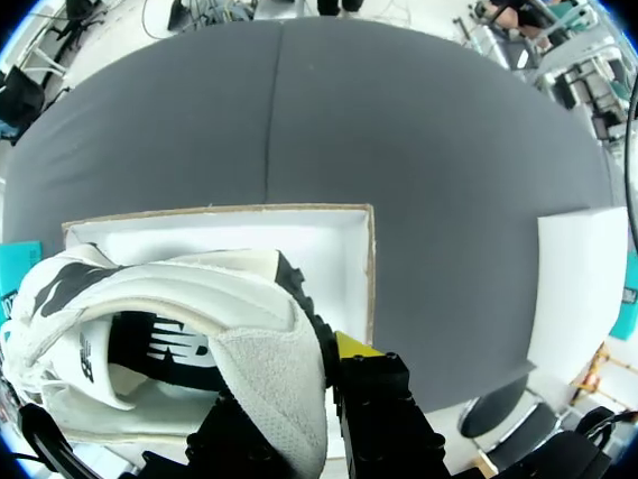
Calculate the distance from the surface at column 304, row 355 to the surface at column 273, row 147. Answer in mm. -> approximately 256mm
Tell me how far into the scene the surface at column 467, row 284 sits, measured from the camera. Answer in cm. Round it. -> approximately 29cm
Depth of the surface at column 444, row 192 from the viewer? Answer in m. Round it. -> approximately 0.29m
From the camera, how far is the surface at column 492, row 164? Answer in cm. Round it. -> approximately 29cm
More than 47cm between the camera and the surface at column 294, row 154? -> no
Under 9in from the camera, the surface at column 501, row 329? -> no
